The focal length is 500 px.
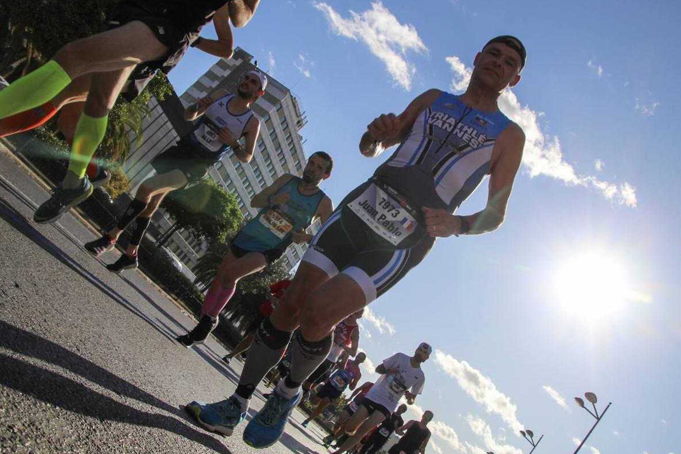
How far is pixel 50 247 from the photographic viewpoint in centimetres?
323

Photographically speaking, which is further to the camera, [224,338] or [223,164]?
[223,164]

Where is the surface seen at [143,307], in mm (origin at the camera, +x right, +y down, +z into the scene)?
(-1891, 773, 4822)

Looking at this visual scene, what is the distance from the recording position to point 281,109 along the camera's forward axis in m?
66.7

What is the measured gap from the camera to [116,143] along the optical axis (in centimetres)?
2126

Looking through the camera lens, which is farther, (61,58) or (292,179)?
(292,179)

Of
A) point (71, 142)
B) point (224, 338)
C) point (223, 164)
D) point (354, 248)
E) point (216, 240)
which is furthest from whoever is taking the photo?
point (223, 164)

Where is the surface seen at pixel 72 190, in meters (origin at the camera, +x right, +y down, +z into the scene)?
(-1.62, -0.22, 3.03)

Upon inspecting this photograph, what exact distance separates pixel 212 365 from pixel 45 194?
11.8 feet

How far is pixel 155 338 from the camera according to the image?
11.5 ft

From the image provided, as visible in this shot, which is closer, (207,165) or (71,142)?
(71,142)

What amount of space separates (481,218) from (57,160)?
34.0 ft

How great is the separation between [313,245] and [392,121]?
808 millimetres

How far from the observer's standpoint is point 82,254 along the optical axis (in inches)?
169

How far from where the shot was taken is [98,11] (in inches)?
671

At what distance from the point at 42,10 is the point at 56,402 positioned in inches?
756

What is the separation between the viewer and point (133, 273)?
8.90 m

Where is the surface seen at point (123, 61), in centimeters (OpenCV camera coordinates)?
(-112, -85, 258)

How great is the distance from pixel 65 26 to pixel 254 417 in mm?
18430

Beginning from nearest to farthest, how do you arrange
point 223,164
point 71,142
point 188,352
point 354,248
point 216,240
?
point 354,248, point 71,142, point 188,352, point 216,240, point 223,164

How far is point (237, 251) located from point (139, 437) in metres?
3.33

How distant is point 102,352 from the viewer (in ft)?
7.02

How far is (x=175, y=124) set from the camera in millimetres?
50304
